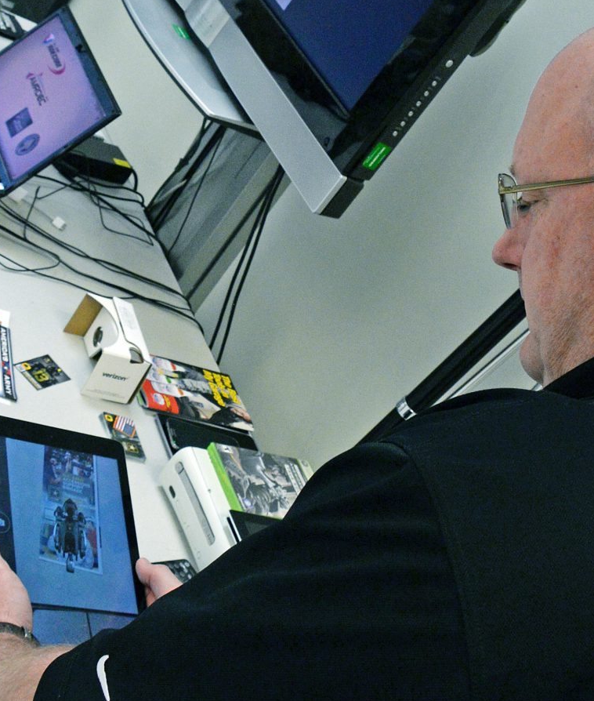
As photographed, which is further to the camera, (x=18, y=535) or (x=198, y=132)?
(x=198, y=132)

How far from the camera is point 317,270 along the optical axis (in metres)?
2.17

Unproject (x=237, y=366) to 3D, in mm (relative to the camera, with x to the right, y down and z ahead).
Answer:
(-138, 35, 2353)

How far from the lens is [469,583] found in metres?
0.62

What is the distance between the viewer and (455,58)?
1384mm

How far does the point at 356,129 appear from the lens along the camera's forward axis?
1460mm

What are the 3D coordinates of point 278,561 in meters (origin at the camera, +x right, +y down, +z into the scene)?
(-0.01, 0.15, 0.74)

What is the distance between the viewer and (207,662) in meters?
0.72

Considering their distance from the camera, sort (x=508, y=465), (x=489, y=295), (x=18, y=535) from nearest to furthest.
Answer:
1. (x=508, y=465)
2. (x=18, y=535)
3. (x=489, y=295)

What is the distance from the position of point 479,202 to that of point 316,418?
595 millimetres

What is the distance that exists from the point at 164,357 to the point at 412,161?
2.11 ft

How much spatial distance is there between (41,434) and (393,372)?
0.86 meters

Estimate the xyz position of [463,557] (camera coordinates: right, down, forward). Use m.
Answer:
(0.11, 0.13, 0.63)

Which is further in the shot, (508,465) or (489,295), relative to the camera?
(489,295)

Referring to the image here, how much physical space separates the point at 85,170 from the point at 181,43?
41 centimetres

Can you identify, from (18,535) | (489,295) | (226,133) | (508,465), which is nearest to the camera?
(508,465)

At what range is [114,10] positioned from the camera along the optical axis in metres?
2.91

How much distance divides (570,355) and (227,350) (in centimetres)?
156

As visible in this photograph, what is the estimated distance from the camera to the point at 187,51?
184 cm

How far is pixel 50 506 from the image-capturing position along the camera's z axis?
47.6 inches

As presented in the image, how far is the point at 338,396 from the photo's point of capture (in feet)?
6.80

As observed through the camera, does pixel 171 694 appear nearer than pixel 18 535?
Yes

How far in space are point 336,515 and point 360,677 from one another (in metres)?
0.11
